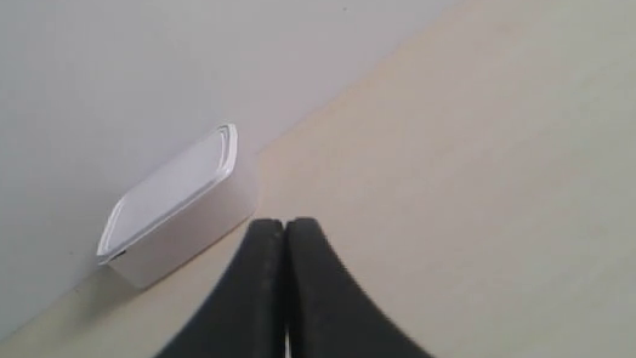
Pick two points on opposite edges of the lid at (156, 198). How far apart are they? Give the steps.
Physical size ≈ 19.2 cm
Edge pixels: (100, 240), (236, 141)
Size in the image = √((236 - 100)² + (240 - 141)²) = 168 px
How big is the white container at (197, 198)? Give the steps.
Physical size ≈ 18.5 cm
Edge pixels: (106, 264), (249, 160)
Size in the image = √((249 - 106)² + (264 - 160)²) = 177 px
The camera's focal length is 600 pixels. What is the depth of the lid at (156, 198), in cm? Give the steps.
Distance = focal length · physical size / size in the image = 600 · 19.2 / 168 = 68.6 cm
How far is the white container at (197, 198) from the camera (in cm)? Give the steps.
Distance = focal length · physical size / size in the image = 600 · 18.5 / 177 = 62.7 cm
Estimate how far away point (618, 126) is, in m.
0.390
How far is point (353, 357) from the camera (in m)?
0.070
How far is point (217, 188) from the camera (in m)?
0.597
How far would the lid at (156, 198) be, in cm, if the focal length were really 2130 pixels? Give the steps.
Distance = focal length · physical size / size in the image = 2130 · 19.2 / 168 = 243.4 cm
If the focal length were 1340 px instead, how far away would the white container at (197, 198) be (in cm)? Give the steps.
Distance = focal length · physical size / size in the image = 1340 · 18.5 / 177 = 140.1 cm
